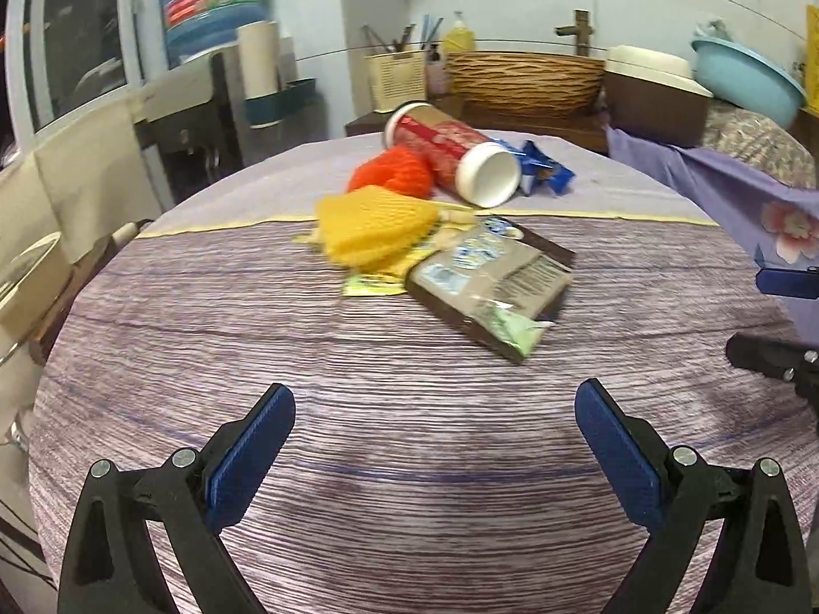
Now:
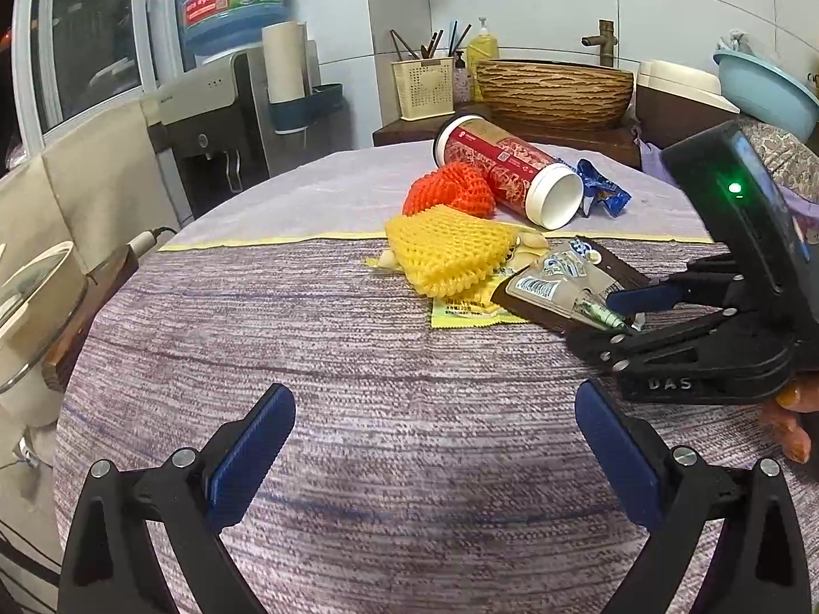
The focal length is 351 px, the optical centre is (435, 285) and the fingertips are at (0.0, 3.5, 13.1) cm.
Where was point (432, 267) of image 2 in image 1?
[345, 239]
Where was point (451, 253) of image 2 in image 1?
[365, 226]
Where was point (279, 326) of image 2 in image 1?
[221, 297]
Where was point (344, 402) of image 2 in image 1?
[259, 359]
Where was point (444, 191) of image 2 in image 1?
[379, 173]
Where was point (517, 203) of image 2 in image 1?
[451, 183]
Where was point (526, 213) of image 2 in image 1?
[459, 192]
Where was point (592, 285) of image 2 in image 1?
[510, 258]
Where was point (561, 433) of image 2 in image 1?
[448, 395]
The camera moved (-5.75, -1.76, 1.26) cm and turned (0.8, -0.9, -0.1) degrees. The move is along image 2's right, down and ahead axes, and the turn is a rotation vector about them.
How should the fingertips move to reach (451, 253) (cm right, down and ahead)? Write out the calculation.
In image 1: (365, 226)
Lens distortion: small
With the camera's turn undone = (365, 226) rotated by (-0.8, 0.9, 0.1) degrees = (371, 231)
Disparity in x = 371 - 451 = -80 px
Pixels from centre = 371 - 435 = -64 px
Depth = (focal length * move right - pixels from centre * move ahead) / disparity = (351 * (-5.75) - (-64) * 1.26) / (-80) = (-2018.25 - (-80.64)) / (-80) = -1937.61 / (-80) = 24.2 cm
Right of the camera = (x - centre x) * depth / focal length = (451 - 435) * 24.2 / 351 = 1.1 cm
Down from the camera = (y - centre y) * depth / focal length = (253 - 285) * 24.2 / 351 = -2.2 cm
From the fingertips = (right, down, depth) - fingertips = (1.1, -2.2, 24.2) - (0.0, 3.5, 13.1) = (1.1, -5.7, 11.1) cm
Between the fingers? no
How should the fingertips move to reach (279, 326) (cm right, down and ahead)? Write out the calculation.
In image 1: (221, 297)
Lens distortion: too large to triangulate
Depth ~ 24.2 cm
Right of the camera ~ -11.6 cm
Down from the camera ~ 3.1 cm
From the fingertips = (right, down, depth) - fingertips = (-11.6, 3.1, 24.2) - (0.0, 3.5, 13.1) = (-11.6, -0.4, 11.1) cm
Between the fingers? no
